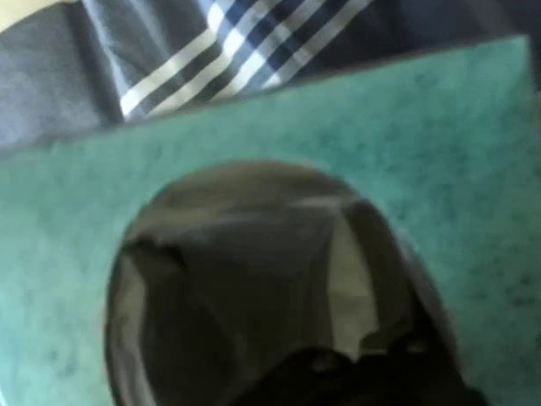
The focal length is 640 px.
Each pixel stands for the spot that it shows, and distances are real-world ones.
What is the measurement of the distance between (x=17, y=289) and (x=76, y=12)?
0.150 meters

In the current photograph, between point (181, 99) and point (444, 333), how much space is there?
0.502 feet

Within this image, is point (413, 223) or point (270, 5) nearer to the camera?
point (413, 223)

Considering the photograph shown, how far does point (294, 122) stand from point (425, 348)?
51 mm

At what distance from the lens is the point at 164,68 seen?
243 mm

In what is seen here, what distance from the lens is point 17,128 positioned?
0.271 m

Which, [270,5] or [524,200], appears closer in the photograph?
[524,200]

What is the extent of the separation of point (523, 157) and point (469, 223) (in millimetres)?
15

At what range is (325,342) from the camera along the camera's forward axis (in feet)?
0.461

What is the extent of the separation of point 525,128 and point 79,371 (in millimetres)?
95

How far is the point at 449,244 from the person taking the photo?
4.47 inches

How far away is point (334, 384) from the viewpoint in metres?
0.113

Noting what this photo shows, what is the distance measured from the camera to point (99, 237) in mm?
122

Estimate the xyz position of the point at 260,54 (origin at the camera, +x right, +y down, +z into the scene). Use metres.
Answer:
(-0.003, -0.051, 0.229)

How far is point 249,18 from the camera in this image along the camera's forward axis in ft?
0.739

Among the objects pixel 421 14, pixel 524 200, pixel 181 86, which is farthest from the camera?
pixel 181 86

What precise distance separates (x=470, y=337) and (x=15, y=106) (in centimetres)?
21.1

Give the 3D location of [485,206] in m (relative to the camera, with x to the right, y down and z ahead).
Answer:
(0.039, 0.001, 0.111)

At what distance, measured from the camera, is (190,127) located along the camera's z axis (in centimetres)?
11.4

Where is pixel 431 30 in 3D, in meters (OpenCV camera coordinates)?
(0.052, -0.056, 0.204)

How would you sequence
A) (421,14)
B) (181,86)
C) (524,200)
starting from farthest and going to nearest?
(181,86)
(421,14)
(524,200)

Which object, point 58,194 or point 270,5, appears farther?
point 270,5

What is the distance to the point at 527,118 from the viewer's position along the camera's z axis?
0.108 meters
